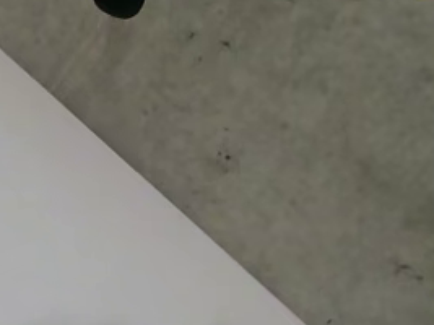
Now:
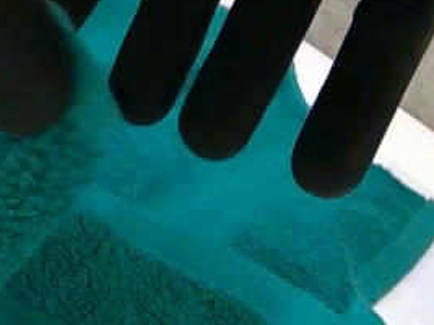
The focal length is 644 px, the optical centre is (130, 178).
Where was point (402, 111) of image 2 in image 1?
[246, 272]
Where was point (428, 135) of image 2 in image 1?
[265, 298]
